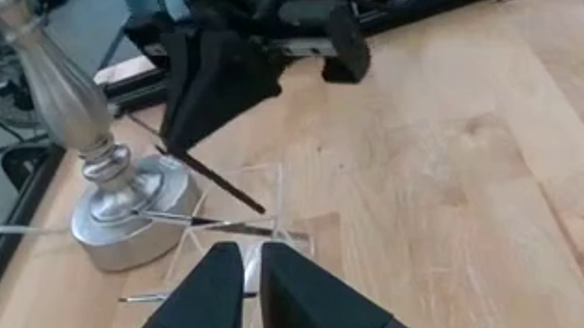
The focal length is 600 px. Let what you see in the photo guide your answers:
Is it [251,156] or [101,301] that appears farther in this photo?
[251,156]

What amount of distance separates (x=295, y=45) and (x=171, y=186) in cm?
24.7

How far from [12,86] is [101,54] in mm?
879

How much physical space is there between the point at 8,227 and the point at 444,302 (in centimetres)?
45.6

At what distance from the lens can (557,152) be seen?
1.561ft

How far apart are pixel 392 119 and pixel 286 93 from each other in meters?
0.148

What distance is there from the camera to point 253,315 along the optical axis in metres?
0.437

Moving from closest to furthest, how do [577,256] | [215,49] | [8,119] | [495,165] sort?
[215,49]
[577,256]
[495,165]
[8,119]

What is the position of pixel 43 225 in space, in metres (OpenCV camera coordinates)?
(-0.272, 0.067, 0.625)

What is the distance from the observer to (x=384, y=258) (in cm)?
44.4

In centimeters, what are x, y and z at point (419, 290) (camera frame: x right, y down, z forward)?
(8.1, 8.2, 41.4)

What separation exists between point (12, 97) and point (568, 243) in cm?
277.8

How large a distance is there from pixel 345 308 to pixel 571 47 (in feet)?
1.841

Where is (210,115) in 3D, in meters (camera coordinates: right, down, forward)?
(-0.051, -0.030, 0.367)

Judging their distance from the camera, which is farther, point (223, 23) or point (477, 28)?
point (477, 28)

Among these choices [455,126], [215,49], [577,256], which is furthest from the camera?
[455,126]

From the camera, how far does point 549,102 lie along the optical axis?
1.719 feet

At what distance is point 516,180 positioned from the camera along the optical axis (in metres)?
0.467

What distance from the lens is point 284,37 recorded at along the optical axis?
353 mm

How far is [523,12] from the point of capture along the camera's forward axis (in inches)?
25.68

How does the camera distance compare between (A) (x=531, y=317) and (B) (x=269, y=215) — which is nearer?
(A) (x=531, y=317)

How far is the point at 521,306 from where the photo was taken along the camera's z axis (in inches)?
15.05

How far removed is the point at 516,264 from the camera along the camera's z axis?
0.408 metres
